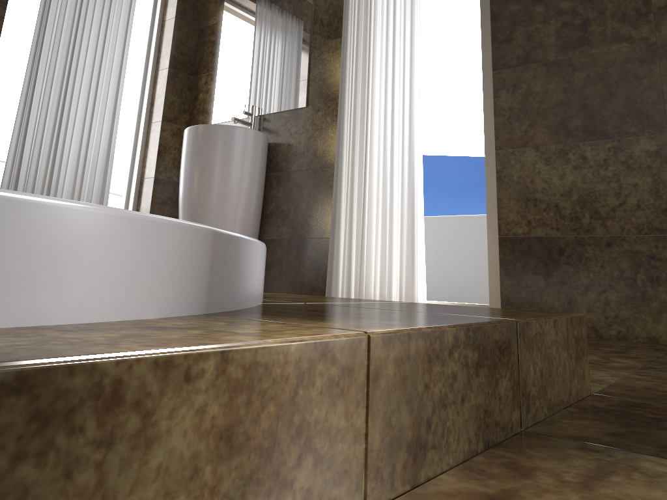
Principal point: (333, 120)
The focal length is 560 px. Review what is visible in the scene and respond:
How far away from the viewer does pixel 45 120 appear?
289 centimetres

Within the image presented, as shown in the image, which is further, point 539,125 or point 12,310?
point 539,125

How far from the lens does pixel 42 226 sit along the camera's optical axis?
0.39 meters

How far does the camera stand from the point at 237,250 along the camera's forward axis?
2.11ft

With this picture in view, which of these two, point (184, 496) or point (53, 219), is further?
point (53, 219)

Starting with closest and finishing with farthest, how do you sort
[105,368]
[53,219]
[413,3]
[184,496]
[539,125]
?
1. [105,368]
2. [184,496]
3. [53,219]
4. [539,125]
5. [413,3]

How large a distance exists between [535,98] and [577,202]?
0.46 metres

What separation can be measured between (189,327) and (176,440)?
0.12 m

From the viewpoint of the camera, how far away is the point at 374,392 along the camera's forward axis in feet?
1.43

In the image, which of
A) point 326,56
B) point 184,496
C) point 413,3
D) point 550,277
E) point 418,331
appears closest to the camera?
point 184,496

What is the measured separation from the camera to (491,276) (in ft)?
7.76

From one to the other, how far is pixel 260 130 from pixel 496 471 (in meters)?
2.83

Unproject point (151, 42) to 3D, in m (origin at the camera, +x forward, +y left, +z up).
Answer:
(3.78, 1.22, 0.52)

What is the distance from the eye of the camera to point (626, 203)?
80.1 inches

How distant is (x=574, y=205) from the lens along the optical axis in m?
2.14

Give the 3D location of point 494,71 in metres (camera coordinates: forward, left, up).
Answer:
(2.48, -0.71, 0.22)

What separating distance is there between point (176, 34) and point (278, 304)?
317 cm

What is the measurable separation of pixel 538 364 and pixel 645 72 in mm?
1712

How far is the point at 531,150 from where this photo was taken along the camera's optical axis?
2289 millimetres

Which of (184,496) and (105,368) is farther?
(184,496)

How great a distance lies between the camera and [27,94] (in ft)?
9.30

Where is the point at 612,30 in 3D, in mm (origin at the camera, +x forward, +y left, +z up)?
(2213, -1097, 355)

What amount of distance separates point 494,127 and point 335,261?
0.96 metres
